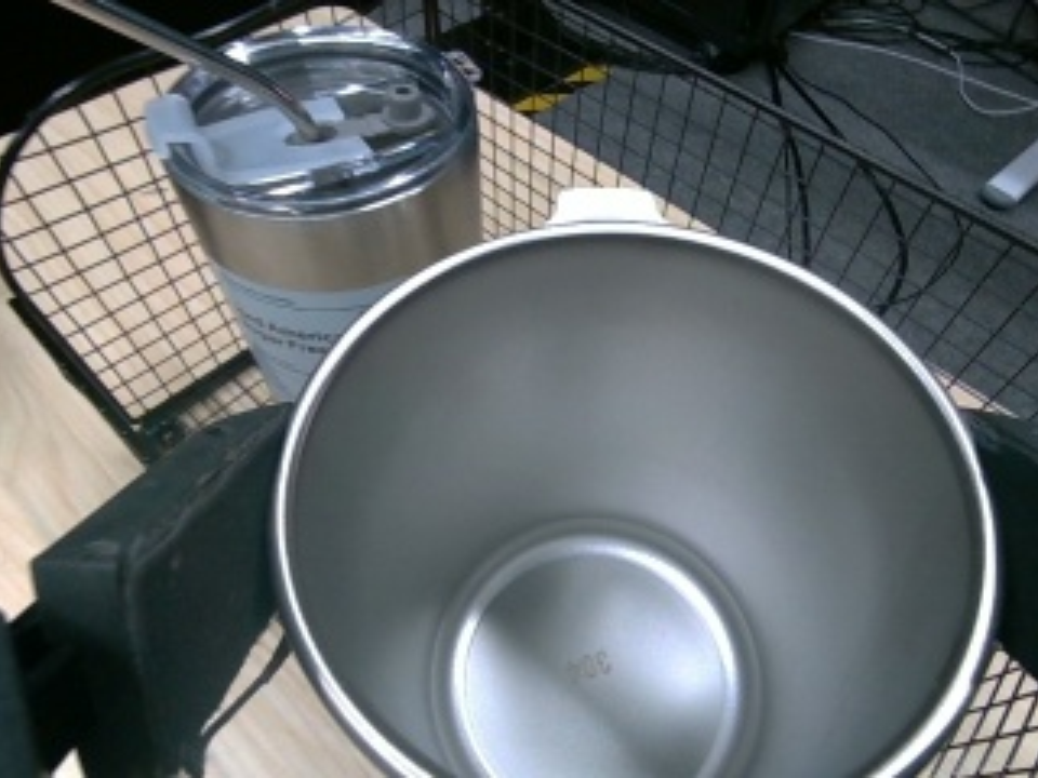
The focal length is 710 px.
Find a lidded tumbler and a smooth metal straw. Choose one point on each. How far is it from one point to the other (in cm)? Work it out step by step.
Lidded tumbler: at (329, 209), depth ≈ 17.7 cm
Smooth metal straw: at (199, 56), depth ≈ 17.0 cm
Offset across the image ≈ 4.6 cm
Depth offset = 17.7 - 17.0 = 0.7 cm
Distance = √(offset across the image² + depth offset²) = √(4.6² + 0.7²) = 4.7 cm
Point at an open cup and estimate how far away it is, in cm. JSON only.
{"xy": [630, 536], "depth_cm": 13.0}
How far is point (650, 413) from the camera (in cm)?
11.8
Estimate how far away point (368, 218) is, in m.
0.181
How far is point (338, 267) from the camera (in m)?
0.190
